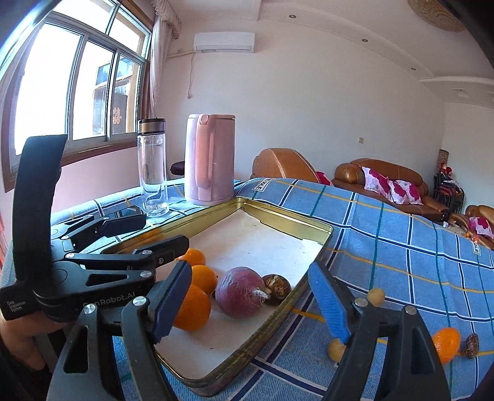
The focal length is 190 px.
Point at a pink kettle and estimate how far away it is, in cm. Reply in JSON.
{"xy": [210, 142], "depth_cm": 37.3}
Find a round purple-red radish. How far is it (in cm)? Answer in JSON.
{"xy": [240, 294], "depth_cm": 15.6}
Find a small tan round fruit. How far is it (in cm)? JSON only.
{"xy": [376, 295], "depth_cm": 17.9}
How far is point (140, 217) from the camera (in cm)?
19.1
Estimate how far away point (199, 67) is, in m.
1.915
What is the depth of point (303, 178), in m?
1.255
